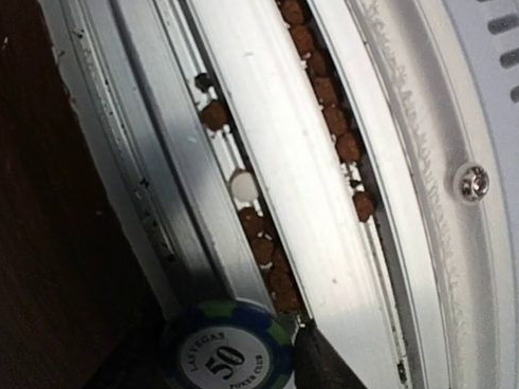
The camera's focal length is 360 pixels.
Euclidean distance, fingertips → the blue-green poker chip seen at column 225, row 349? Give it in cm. 0.9 cm
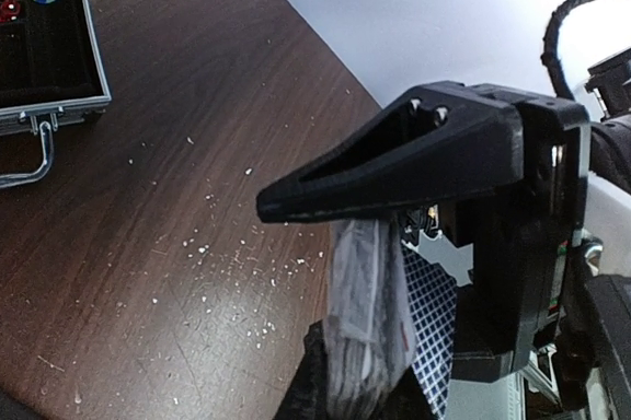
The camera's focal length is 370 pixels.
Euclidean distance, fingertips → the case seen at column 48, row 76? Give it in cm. 27.2 cm
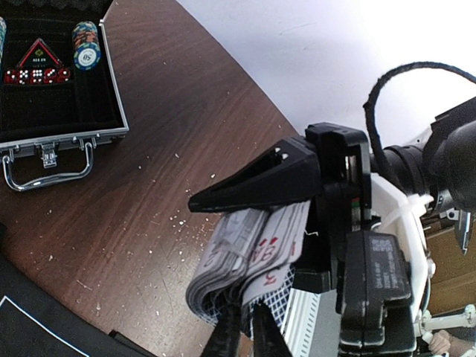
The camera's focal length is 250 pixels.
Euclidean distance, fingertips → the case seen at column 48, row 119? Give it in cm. 28.8 cm
